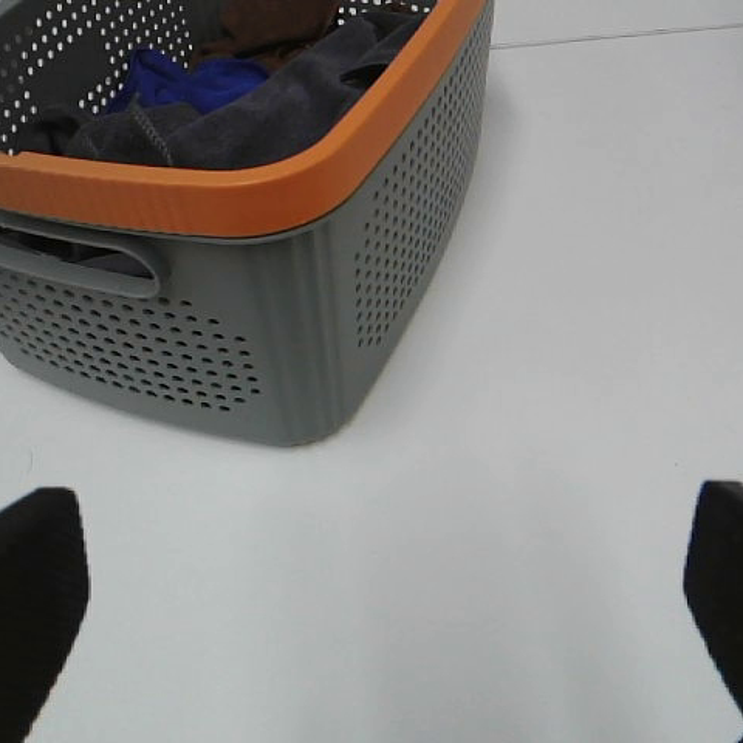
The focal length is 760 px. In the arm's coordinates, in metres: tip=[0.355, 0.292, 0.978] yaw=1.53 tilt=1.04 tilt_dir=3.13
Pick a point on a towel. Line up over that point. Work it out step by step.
Towel: pixel (274, 109)
Spot straight below the gripper: below the picture
Error right in the picture ≈ -0.079 m
Error up in the picture ≈ 0.385 m
Picture right, in the arm's axes = (cos(yaw), sin(yaw)) = (cos(1.53), sin(1.53)) = (0.041, 0.999)
Picture up, in the arm's axes = (-sin(yaw), cos(yaw)) = (-0.999, 0.041)
Move = error right × picture right + error up × picture up = -0.079 × (0.041, 0.999) + 0.385 × (-0.999, 0.041) = (-0.388, -0.063) m
Goal = tip + move = (0.355, 0.292) + (-0.388, -0.063) = (-0.033, 0.229) m
Distance to move = √((-0.388)² + (-0.063)²) = 0.393 m
Lined up already (within 0.02 m)? 0.393 ≥ 0.02, so no
